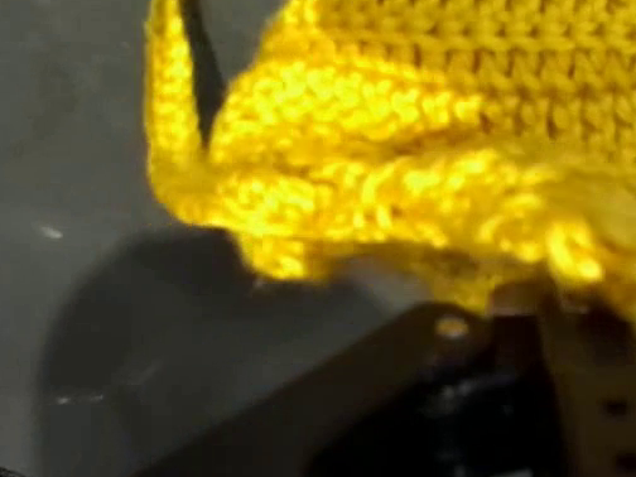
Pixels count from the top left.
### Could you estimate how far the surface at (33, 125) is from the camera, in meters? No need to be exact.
Its depth is about 0.27 m.

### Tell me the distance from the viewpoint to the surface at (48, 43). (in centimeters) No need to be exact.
Maybe 26 cm.

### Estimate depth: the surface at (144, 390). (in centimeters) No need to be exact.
32 cm.

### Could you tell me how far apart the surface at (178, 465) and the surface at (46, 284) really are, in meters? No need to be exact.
Approximately 0.22 m.

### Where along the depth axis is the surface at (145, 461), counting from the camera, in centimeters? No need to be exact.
34 cm, roughly.

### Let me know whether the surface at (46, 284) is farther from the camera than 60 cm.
no

